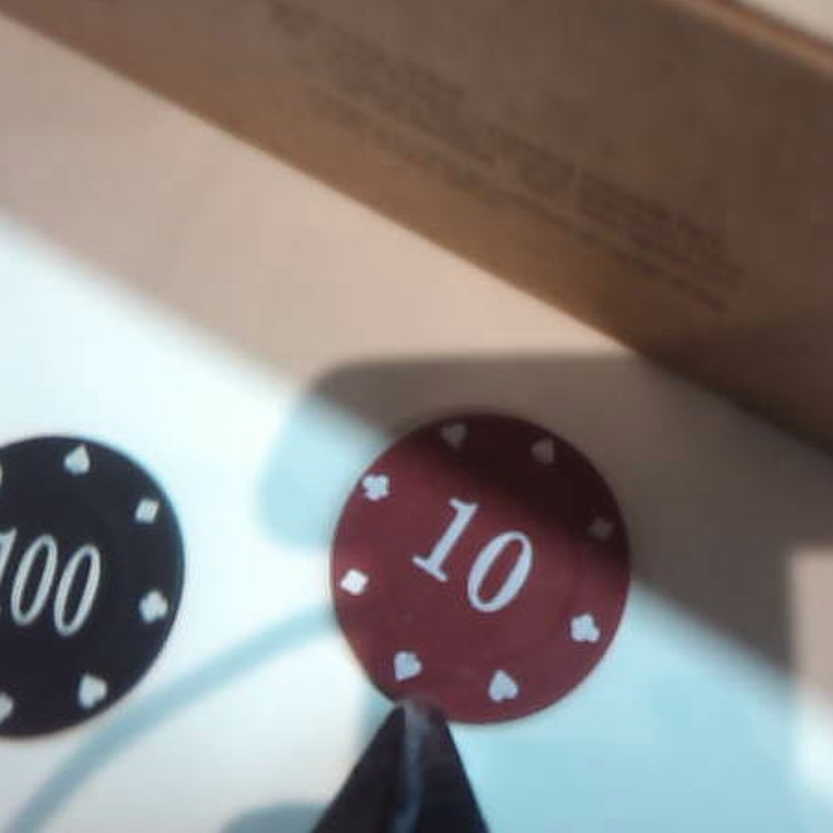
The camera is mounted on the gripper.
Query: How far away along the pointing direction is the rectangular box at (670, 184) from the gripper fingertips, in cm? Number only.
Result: 0.7
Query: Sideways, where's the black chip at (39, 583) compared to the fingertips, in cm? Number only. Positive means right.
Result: -5.1
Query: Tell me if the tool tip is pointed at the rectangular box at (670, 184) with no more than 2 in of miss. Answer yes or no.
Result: No
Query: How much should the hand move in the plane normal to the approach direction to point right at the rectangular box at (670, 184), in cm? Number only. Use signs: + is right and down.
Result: (2.3, -5.9)
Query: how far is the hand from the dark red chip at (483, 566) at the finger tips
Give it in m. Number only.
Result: 0.020
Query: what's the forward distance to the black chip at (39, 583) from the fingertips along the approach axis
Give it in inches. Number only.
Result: 0.7
